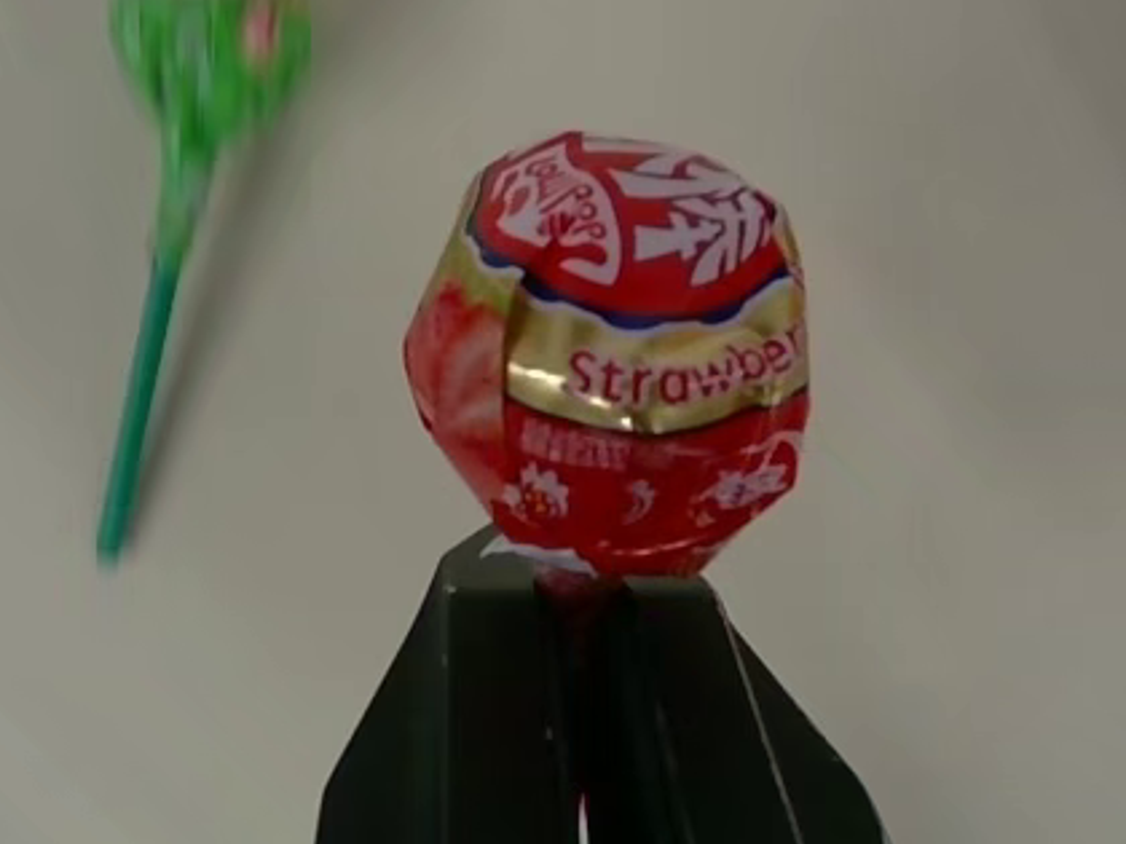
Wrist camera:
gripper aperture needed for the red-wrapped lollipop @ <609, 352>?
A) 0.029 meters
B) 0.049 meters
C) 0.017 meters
A

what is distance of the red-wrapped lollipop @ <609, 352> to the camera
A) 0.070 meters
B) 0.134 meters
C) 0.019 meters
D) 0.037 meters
A

